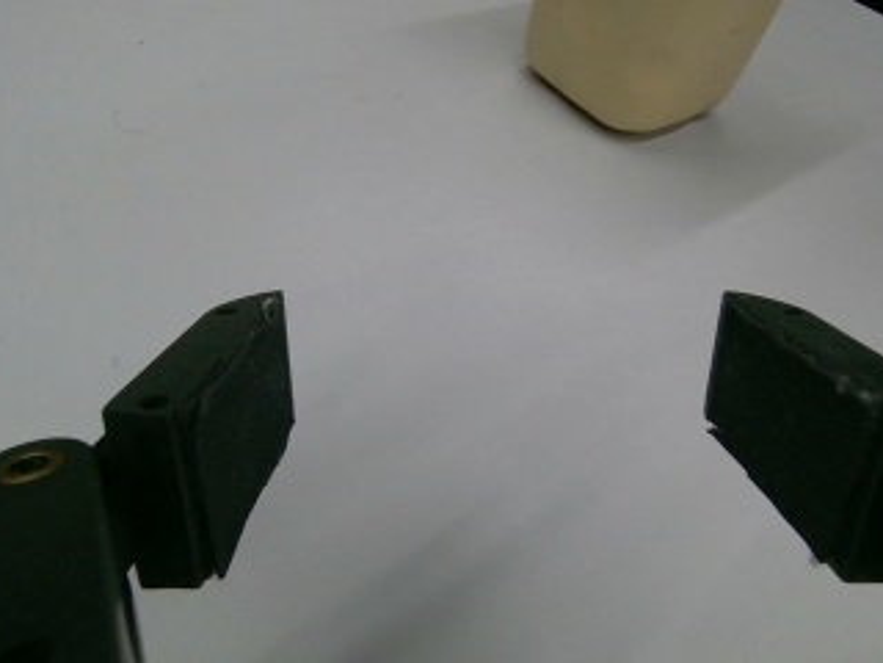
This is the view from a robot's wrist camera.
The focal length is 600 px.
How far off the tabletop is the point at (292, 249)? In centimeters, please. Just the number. 0.0
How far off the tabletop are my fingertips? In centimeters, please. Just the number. 6.4
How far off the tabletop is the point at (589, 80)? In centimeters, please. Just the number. 2.0
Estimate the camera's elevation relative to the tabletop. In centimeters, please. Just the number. 14.2
